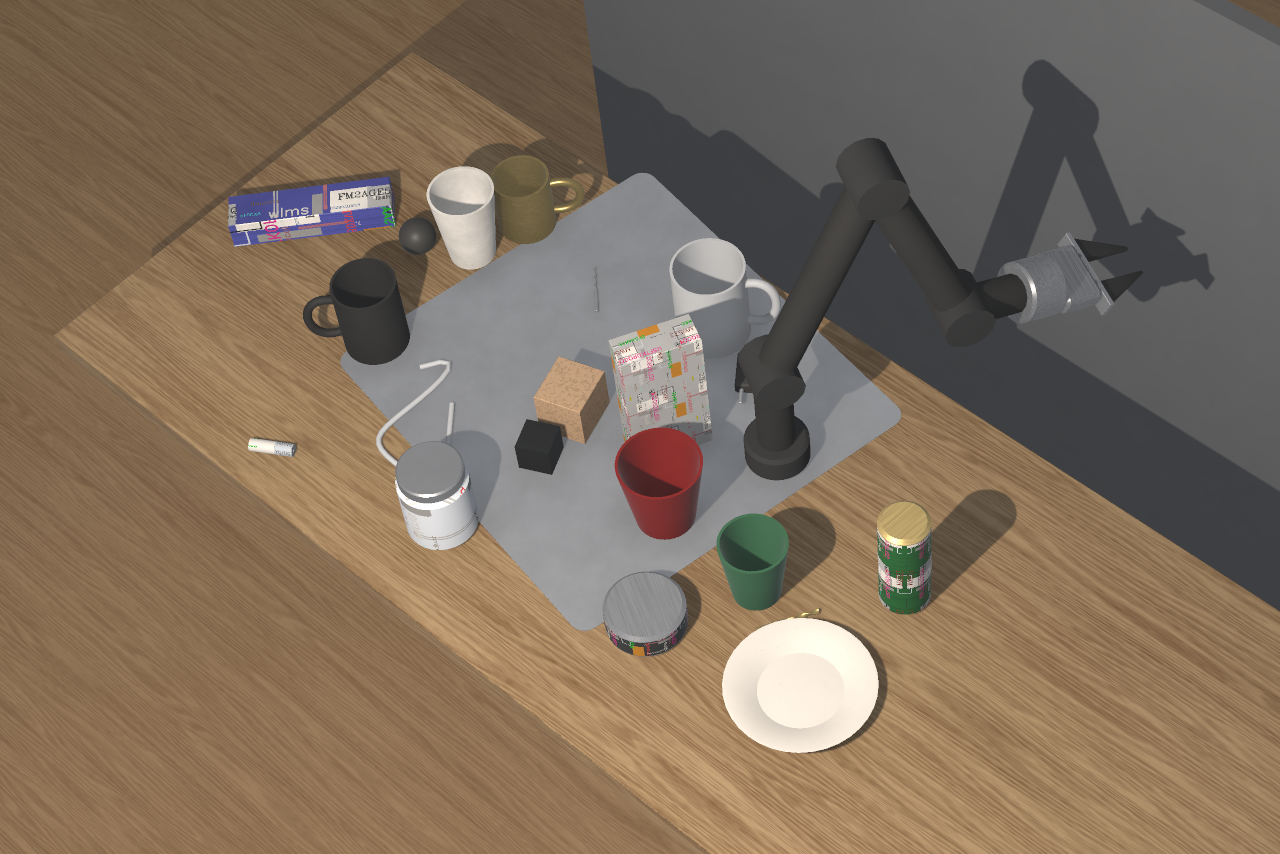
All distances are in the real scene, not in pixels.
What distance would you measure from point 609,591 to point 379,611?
45.33 inches

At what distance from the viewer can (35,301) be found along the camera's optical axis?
4150 mm

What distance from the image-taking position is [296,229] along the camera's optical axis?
3.000 m

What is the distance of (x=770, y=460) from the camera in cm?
272.5

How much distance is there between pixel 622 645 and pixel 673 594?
73 millimetres

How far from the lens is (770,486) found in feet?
9.014

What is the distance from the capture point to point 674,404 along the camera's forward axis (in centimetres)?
271.8

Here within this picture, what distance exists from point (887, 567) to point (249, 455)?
2.373 ft

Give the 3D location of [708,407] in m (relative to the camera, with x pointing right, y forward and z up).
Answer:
(0.072, 2.742, 0.020)

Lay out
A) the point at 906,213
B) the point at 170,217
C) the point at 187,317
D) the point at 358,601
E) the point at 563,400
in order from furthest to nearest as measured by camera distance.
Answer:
the point at 170,217
the point at 358,601
the point at 187,317
the point at 563,400
the point at 906,213

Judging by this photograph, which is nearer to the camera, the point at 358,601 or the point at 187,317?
the point at 187,317

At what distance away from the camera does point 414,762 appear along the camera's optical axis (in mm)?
3588

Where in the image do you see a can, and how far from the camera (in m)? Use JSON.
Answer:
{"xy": [904, 557], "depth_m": 2.550}

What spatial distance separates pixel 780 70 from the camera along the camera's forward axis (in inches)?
125.31

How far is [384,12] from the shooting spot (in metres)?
4.473

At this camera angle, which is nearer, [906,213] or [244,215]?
[906,213]

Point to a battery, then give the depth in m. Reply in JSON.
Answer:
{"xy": [272, 447], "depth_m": 2.820}

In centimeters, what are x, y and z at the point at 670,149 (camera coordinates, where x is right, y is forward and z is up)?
(4.1, 351.0, 37.3)

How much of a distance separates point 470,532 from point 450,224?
1.219 ft
